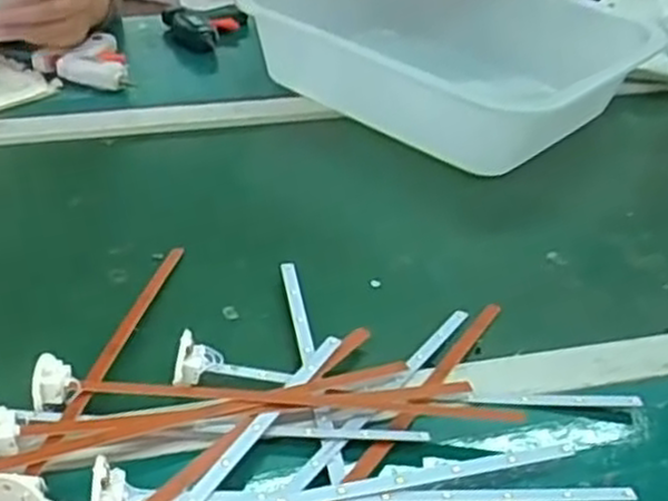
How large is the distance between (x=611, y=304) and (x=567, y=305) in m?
0.037

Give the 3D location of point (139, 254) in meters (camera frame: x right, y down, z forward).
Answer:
(-0.158, 0.003, 0.660)

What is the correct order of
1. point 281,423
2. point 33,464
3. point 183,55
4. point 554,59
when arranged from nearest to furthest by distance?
point 33,464 → point 281,423 → point 554,59 → point 183,55

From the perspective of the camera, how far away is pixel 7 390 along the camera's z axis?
0.518 metres

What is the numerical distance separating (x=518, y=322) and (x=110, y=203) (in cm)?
35.8

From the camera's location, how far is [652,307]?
0.651 meters

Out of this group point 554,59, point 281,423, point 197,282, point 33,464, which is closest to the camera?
point 33,464

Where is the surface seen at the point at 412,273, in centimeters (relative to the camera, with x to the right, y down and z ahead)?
(6.1, 1.9, 66.5)

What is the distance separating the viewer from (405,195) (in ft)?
2.465

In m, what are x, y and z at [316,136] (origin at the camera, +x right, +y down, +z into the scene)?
(-0.019, -0.115, 0.854)

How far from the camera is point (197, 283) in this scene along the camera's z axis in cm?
63.4

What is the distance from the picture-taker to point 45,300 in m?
0.604

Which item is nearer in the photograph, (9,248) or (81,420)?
(81,420)

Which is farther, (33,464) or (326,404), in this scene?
(326,404)

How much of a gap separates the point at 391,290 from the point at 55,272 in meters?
0.263

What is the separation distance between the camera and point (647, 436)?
515 mm

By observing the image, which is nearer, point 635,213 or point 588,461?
point 588,461

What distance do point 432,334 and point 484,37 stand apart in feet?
1.646

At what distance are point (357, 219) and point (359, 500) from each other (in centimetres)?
31.6

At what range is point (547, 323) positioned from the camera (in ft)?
2.042

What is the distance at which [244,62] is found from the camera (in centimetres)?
105.3

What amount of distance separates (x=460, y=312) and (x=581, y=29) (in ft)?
1.504

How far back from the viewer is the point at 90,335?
22.83 inches
